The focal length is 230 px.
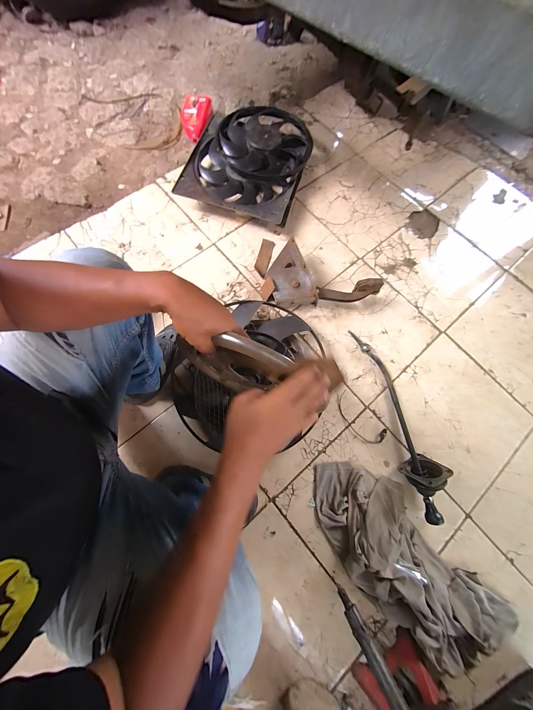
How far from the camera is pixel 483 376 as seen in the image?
744 mm

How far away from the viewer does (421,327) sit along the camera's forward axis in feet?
2.611

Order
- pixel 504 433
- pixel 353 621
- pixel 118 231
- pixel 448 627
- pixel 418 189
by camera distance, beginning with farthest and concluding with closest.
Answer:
pixel 418 189 → pixel 118 231 → pixel 504 433 → pixel 448 627 → pixel 353 621

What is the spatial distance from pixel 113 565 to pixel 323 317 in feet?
2.526

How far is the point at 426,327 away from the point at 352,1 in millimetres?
763

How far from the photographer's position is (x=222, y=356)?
411 mm

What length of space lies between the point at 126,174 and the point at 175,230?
12.44 inches

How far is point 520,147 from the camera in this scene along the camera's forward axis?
0.981 metres

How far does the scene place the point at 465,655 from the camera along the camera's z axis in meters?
0.537

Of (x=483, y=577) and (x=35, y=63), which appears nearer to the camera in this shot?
(x=483, y=577)

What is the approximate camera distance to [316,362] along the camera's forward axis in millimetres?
314

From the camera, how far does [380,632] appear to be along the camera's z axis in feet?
1.901

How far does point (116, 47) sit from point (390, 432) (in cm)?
198.0

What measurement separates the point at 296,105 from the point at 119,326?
1363 mm

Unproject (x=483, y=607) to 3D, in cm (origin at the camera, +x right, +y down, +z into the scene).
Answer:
(53.0, 61.7, 55.8)

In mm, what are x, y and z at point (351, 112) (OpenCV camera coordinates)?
(390, -1110, 1044)

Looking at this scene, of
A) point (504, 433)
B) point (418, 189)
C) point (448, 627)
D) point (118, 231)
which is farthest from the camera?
point (418, 189)

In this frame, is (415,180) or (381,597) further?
(415,180)

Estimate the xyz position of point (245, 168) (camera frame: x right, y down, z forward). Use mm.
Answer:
(-78, -698, 850)

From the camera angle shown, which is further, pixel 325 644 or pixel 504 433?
pixel 504 433

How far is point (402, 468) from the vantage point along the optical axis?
65.0 centimetres

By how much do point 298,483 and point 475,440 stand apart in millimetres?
556

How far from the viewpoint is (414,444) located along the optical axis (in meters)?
0.690
